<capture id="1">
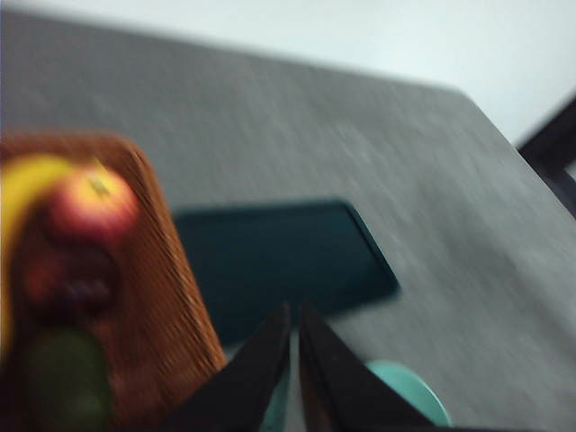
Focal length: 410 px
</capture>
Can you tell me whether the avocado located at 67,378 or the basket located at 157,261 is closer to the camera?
The avocado.

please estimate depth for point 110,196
35.0 cm.

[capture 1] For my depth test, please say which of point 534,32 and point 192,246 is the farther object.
Point 534,32.

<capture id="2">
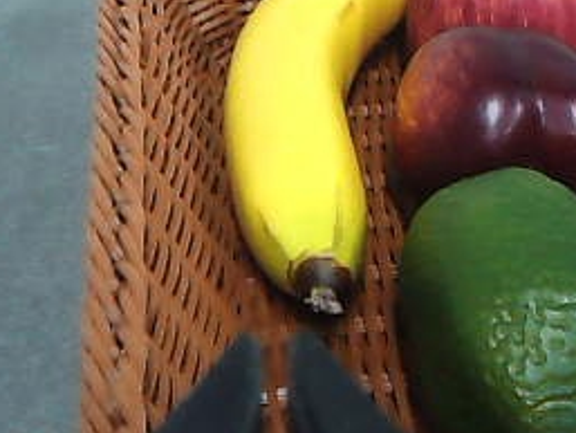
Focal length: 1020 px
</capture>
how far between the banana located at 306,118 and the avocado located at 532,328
10.4 cm.

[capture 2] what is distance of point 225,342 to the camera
26.7 cm.

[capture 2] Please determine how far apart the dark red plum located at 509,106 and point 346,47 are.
8.4 cm.

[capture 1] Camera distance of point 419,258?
62.0 cm.

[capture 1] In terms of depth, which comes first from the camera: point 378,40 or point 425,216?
Point 425,216.

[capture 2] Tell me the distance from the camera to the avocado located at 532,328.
21.3 cm.

